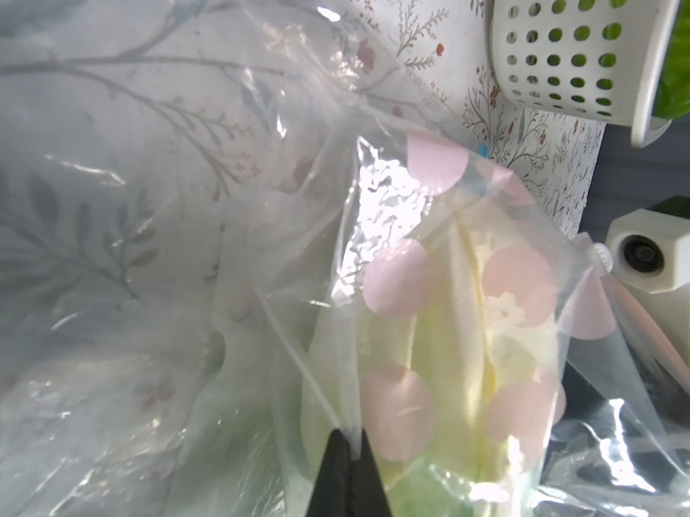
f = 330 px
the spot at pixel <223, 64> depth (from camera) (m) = 0.10
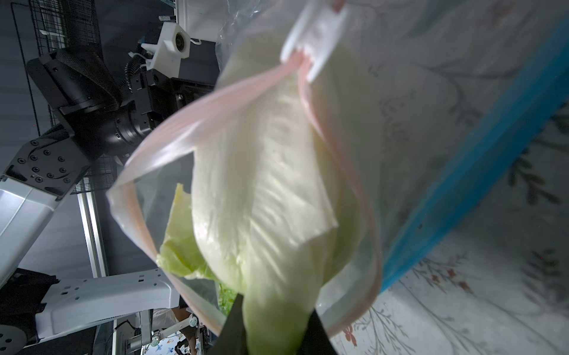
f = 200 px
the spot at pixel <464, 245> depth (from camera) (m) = 0.10
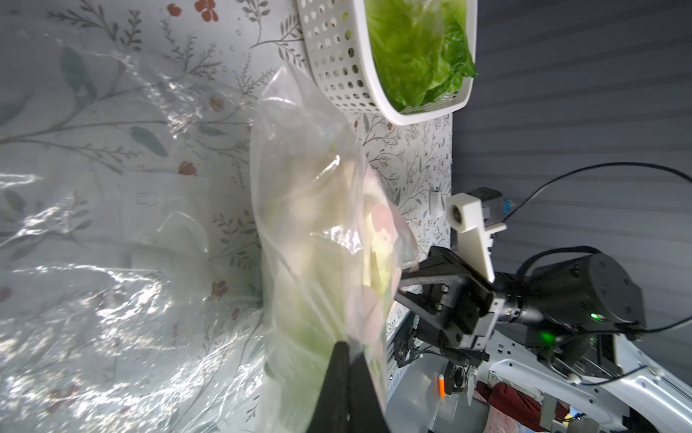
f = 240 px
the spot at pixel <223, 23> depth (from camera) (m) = 0.18
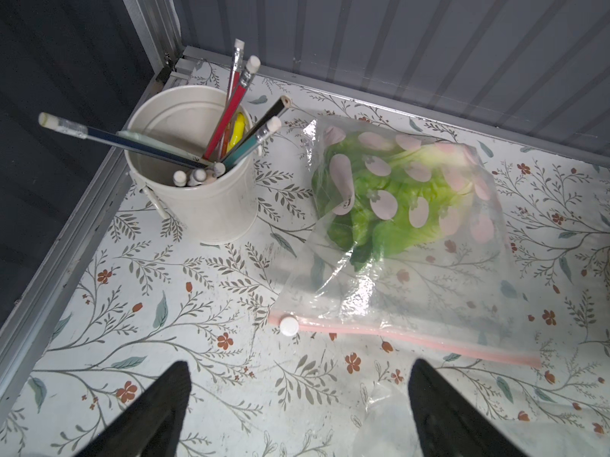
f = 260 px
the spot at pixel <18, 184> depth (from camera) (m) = 0.25
